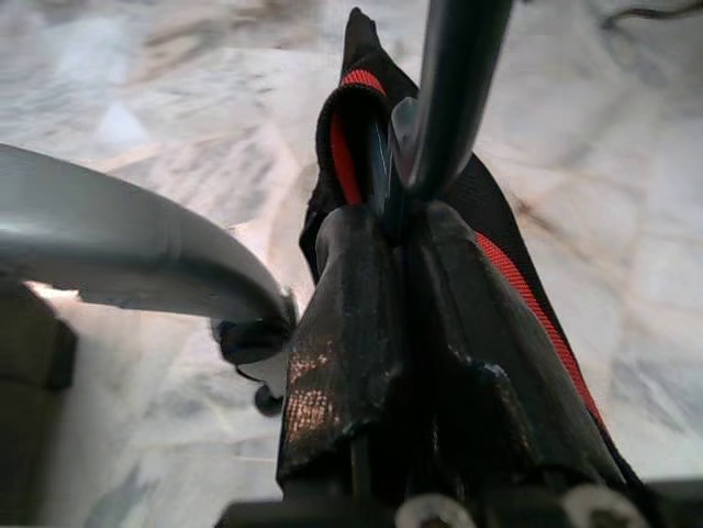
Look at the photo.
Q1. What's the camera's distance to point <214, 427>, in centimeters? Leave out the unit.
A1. 81.9

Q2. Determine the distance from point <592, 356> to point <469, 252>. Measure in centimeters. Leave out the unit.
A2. 83.4

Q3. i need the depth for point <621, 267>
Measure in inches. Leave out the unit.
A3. 33.3

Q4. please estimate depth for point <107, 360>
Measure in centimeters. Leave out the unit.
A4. 91.8

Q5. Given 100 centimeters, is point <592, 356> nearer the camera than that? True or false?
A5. true

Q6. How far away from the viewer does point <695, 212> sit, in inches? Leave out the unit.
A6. 34.1

